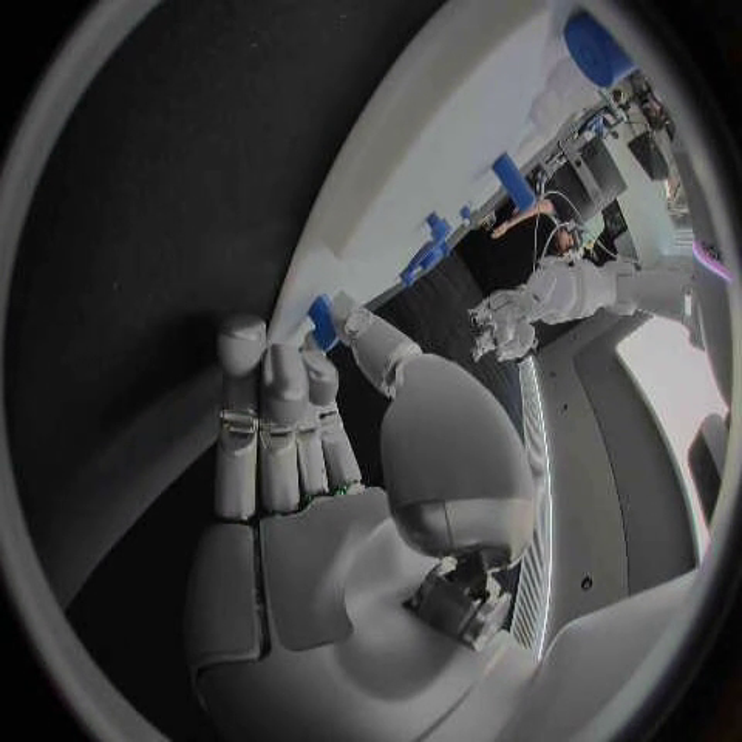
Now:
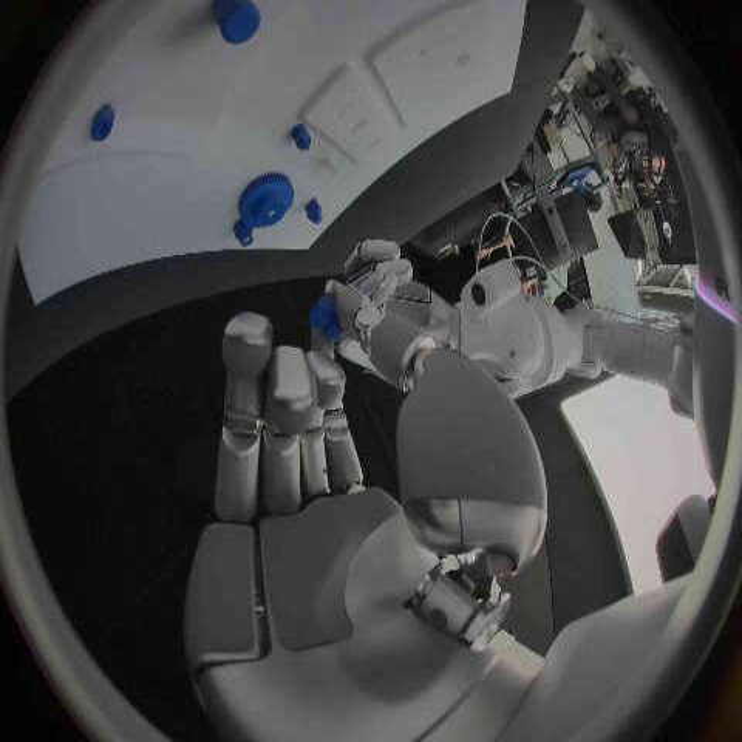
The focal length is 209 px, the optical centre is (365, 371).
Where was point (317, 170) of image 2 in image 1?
[454, 225]
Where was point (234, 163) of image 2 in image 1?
[427, 239]
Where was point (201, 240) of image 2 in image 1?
[378, 292]
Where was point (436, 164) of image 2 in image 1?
hidden
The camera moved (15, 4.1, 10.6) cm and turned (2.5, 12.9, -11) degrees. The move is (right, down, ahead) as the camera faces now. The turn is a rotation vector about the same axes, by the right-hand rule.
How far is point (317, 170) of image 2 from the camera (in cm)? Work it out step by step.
Same point in image 1: (454, 225)
Lens distortion: too large to triangulate
Depth ~ 18.7 cm
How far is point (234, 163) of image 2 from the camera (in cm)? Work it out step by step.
Same point in image 1: (427, 239)
Lens distortion: too large to triangulate
Depth ~ 11.9 cm
